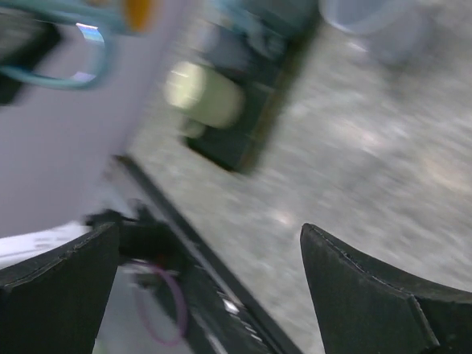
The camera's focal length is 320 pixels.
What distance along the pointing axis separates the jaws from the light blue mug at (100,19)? 11.7 cm
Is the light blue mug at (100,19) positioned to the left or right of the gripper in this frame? left
